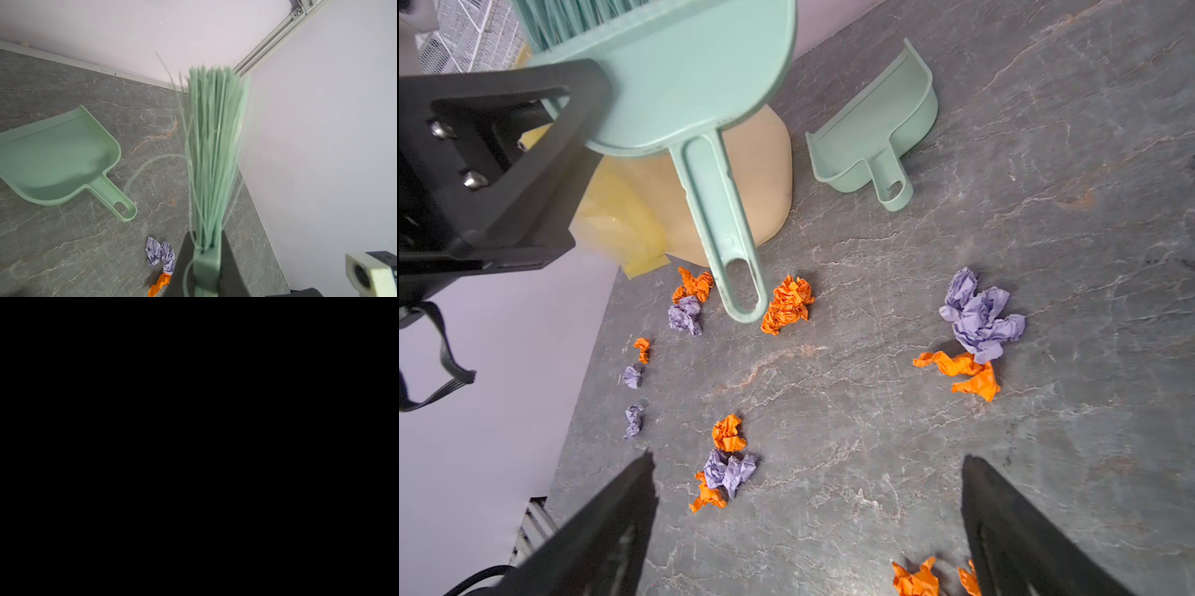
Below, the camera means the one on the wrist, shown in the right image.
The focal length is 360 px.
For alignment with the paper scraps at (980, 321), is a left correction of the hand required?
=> no
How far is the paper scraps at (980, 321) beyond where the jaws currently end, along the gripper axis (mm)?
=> Close to 126 mm.
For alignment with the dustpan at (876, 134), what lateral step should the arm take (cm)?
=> For the dustpan at (876, 134): 7.7 cm right.
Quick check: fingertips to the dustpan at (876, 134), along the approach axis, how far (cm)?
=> Looks like 33.3 cm.
